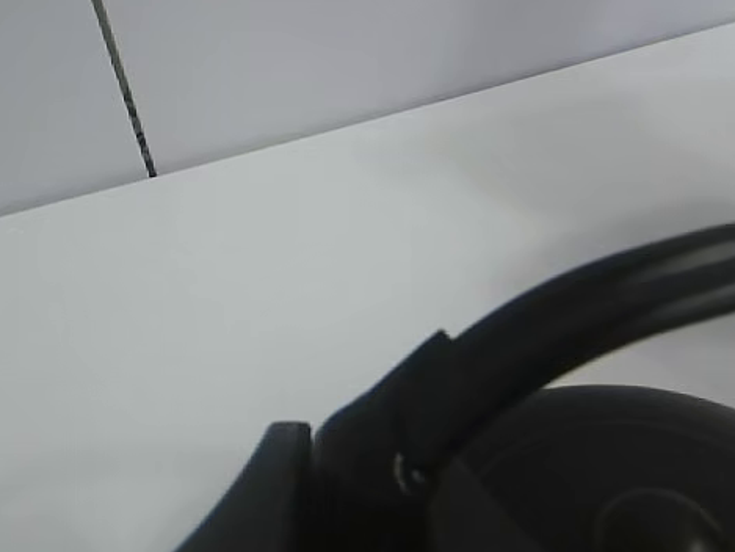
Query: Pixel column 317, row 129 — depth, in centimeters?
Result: 45.1 cm
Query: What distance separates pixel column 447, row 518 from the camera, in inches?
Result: 3.4 in
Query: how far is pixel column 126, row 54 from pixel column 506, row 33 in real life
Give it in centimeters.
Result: 21.7 cm
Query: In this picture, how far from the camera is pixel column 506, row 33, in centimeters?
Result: 45.7 cm
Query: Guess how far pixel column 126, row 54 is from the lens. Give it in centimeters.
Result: 38.2 cm
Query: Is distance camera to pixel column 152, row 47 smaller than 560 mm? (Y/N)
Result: Y
